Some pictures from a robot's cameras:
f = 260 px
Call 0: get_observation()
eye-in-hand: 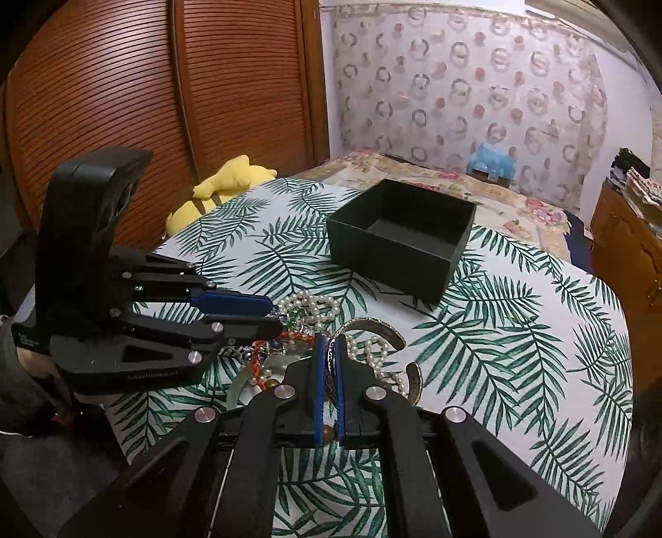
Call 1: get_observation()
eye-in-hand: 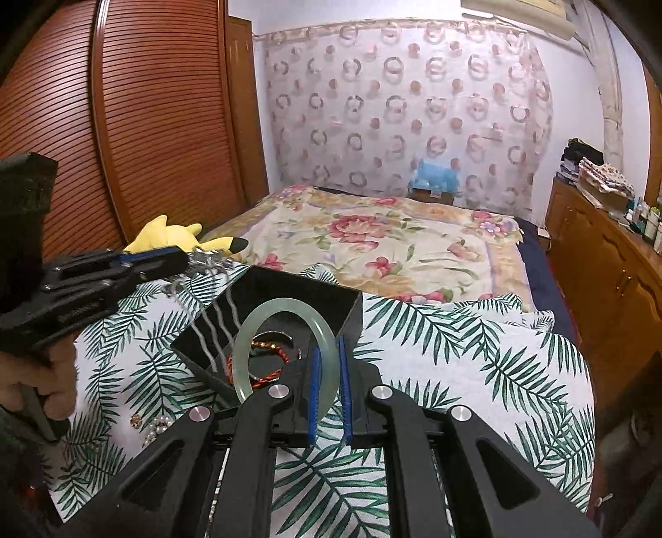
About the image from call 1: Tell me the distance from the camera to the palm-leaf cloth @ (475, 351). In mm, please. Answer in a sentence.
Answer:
The distance from the camera to the palm-leaf cloth @ (475, 351) is 219 millimetres.
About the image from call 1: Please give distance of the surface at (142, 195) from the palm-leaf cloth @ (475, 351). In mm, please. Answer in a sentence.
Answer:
The distance separating the surface at (142, 195) and the palm-leaf cloth @ (475, 351) is roughly 1117 millimetres.
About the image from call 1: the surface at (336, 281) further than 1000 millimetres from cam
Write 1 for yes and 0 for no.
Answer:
0
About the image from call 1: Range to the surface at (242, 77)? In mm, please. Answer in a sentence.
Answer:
The estimated depth of the surface at (242, 77) from the camera is 1534 millimetres.
